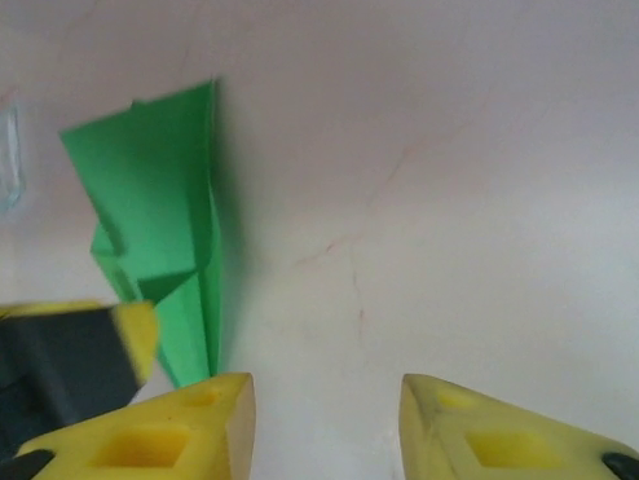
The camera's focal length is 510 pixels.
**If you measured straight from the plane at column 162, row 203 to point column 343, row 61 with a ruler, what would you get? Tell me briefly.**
4.8 in

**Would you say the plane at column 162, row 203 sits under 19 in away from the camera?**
Yes

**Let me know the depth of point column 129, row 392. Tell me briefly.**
8.2 in or so.

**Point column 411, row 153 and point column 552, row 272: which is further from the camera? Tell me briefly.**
point column 411, row 153

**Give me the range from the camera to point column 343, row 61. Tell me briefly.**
Depth: 9.2 in.

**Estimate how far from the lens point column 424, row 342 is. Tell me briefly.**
Point column 424, row 342 sits about 8.5 in away.

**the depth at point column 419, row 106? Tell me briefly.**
It's about 8.3 in away.

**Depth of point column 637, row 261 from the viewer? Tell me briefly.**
Around 6.6 in.

